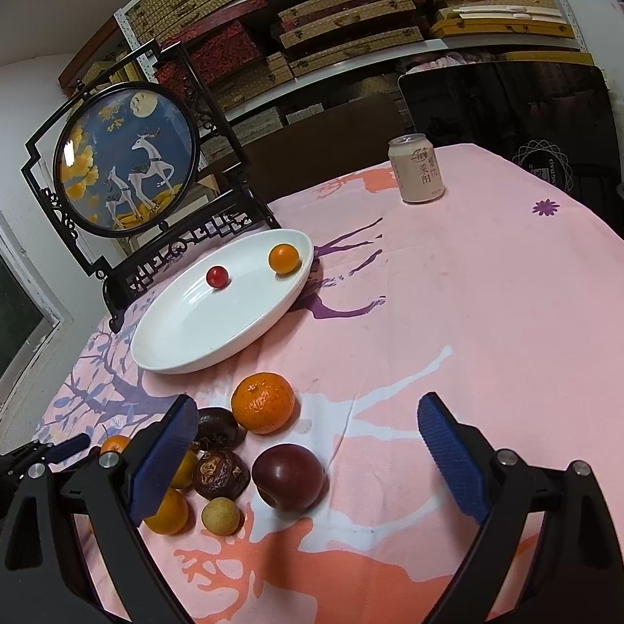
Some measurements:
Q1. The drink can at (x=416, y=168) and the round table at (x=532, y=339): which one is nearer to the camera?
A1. The round table is closest.

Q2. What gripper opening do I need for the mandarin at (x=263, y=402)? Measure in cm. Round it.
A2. I'd estimate 4 centimeters.

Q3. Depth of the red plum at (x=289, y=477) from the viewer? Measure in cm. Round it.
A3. The camera is 14 centimeters from the red plum at (x=289, y=477).

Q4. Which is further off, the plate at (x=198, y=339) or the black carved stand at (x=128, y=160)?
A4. I think the black carved stand.

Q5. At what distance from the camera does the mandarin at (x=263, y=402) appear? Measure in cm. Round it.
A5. It's roughly 19 centimeters from the lens.

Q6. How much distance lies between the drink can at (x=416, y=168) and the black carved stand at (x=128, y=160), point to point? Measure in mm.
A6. About 488 millimeters apart.

